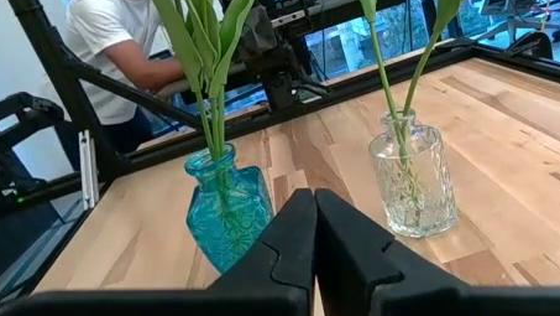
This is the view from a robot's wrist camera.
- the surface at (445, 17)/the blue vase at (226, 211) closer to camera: surface at (445, 17)
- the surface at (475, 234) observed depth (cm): 34.3
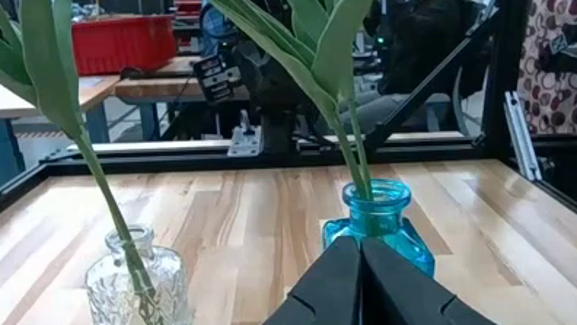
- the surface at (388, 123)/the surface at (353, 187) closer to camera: surface at (353, 187)
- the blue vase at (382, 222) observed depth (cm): 29.9
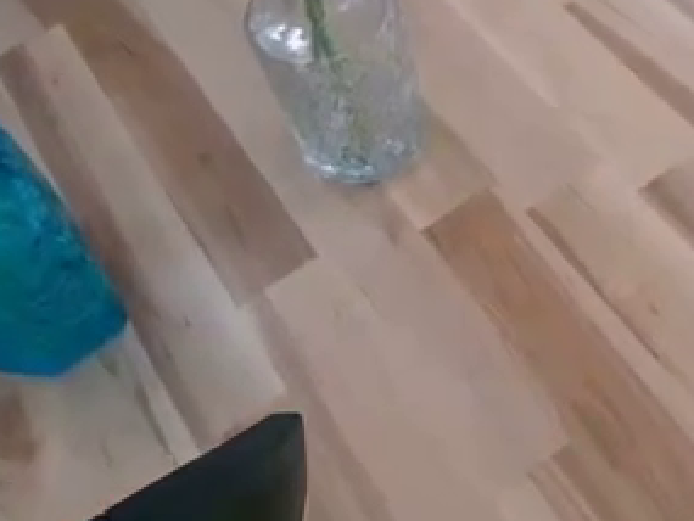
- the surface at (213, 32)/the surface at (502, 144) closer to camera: surface at (502, 144)
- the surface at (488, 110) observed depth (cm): 39.2
